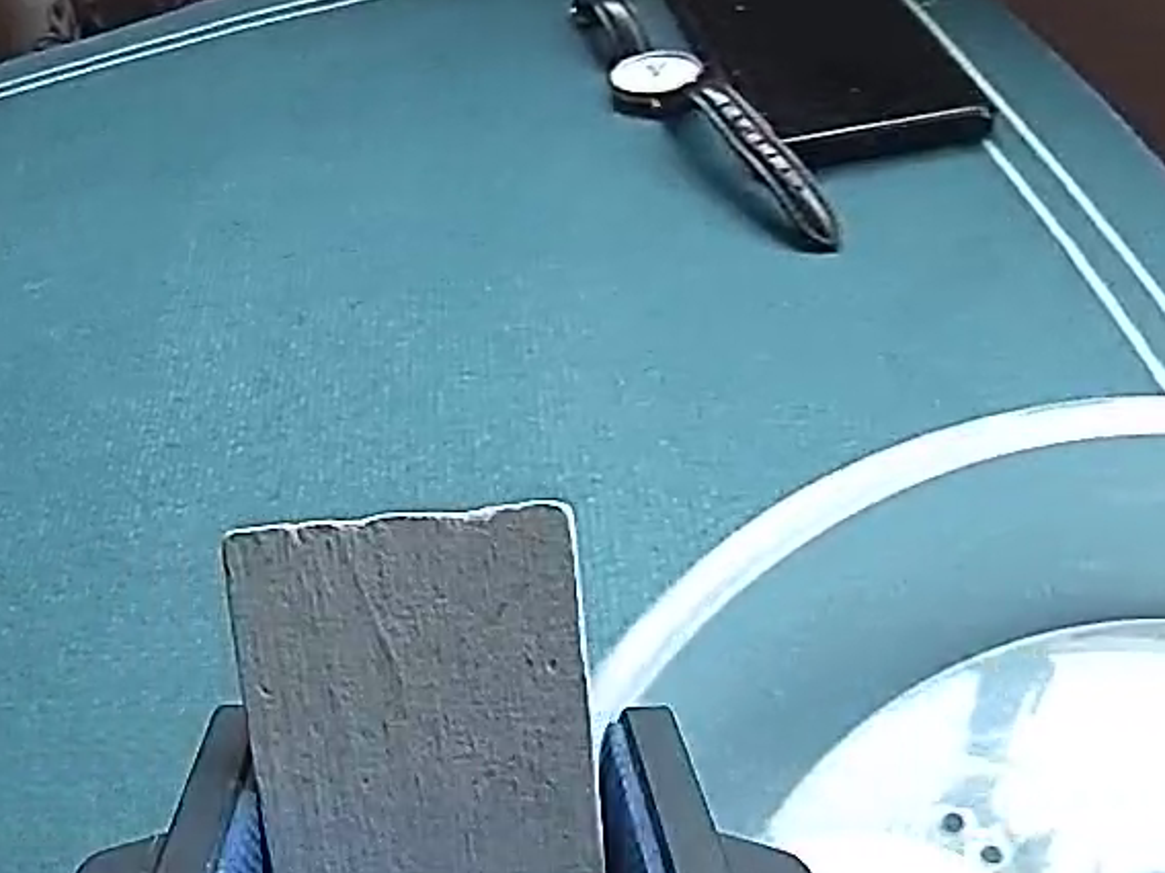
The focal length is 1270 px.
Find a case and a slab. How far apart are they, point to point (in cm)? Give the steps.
Case: at (825, 42), depth ~ 39.6 cm
Slab: at (427, 820), depth ~ 10.3 cm
Offset in the image plane ~ 20.2 cm
Depth offset = 39.6 - 10.3 = 29.3 cm
Straight-line distance = sqrt(offset in the image plane**2 + depth offset**2) = sqrt(20.2**2 + 29.3**2) = 35.6 cm
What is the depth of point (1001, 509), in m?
0.222
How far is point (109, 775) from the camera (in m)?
0.249
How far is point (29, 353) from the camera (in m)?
0.377
